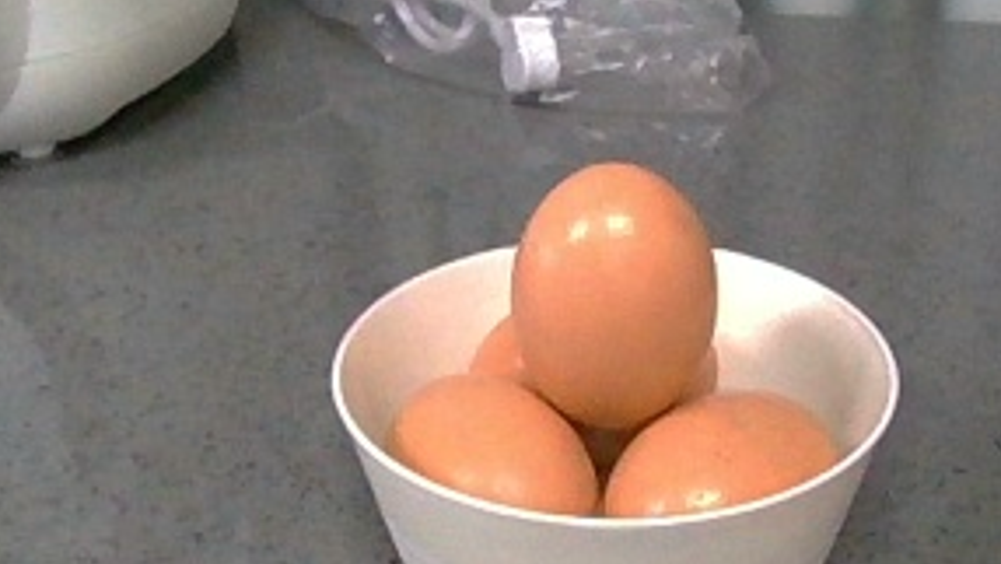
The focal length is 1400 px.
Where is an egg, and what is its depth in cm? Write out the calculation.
Pixel: (614, 278)
Edge pixels: (614, 162), (614, 429)
Apparent size = 429 - 162 = 267 px
True size: about 5.5 cm
Depth = focal length * true size / apparent size = 1400 * 5.5 / 267 = 28.8 cm
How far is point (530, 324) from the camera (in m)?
0.29
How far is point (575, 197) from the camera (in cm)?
28.8
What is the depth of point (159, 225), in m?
0.47
